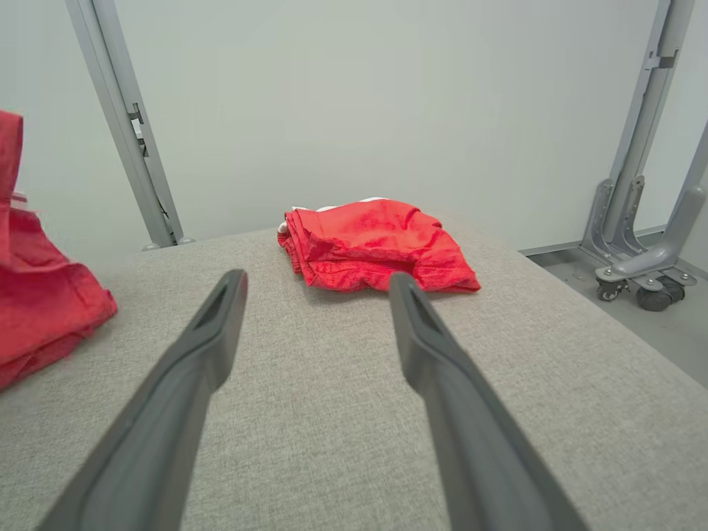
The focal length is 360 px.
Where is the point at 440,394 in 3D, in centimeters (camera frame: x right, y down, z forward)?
(1.8, 2.7, 7.6)

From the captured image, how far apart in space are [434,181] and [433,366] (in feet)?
2.413

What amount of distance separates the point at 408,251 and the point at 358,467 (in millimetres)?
168

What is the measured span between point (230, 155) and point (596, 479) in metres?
0.648

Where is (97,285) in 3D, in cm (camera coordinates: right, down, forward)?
(-20.0, 1.5, 26.2)

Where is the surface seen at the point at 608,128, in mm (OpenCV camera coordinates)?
(541, -293, 801)

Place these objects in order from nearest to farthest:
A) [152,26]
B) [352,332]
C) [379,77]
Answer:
1. [352,332]
2. [152,26]
3. [379,77]

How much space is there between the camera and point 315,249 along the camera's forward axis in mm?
294

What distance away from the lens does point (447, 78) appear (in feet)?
2.198

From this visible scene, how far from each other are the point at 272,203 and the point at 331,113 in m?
0.204

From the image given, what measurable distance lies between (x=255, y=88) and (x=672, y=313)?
92.3 centimetres

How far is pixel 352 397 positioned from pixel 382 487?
0.176 ft

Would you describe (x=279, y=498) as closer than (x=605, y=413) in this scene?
Yes

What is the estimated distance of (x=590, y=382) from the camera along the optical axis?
23.6 cm

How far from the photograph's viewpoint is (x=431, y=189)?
30.80 inches

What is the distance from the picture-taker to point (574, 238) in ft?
3.126

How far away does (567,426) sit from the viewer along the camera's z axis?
0.210 metres

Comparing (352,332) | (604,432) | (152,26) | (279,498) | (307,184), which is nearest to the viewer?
(279,498)

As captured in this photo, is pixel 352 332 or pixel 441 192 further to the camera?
pixel 441 192

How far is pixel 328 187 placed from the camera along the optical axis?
2.363 ft

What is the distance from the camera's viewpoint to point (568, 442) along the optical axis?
201mm

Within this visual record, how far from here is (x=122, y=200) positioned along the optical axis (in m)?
0.624

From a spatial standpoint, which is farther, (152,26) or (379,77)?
(379,77)
